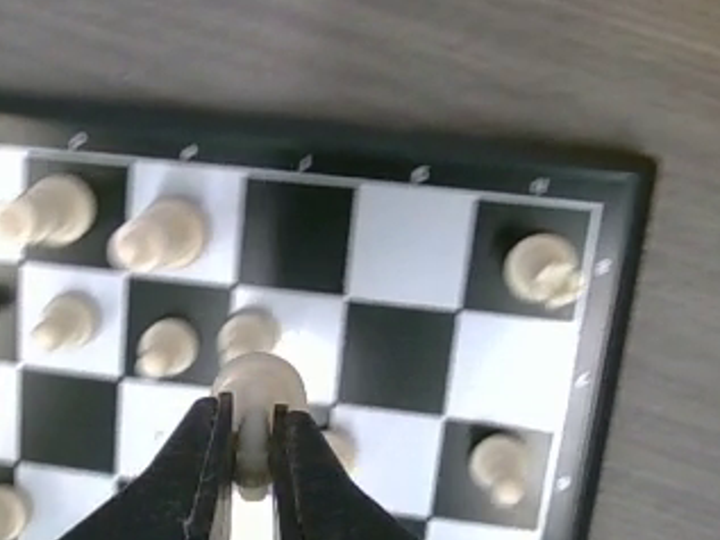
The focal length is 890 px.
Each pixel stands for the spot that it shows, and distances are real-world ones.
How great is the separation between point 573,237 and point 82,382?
0.144 meters

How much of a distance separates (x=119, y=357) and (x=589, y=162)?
14.1 cm

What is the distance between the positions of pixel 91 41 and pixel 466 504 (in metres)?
0.172

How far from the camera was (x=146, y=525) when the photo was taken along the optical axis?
0.089m

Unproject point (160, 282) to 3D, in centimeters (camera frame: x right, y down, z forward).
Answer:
(-5.7, 0.4, 24.8)

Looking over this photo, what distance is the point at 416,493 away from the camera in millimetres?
258

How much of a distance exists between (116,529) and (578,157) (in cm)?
18.8

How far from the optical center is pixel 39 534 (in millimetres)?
263

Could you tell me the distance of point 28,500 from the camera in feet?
0.857

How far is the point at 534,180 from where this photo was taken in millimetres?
242

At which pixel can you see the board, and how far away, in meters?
(298, 230), 0.245 meters

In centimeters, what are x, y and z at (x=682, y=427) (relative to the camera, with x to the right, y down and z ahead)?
(9.4, 4.7, 27.0)

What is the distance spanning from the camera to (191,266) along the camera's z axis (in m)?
0.248

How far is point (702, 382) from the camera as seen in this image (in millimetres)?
268

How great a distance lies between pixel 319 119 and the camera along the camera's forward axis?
257 millimetres
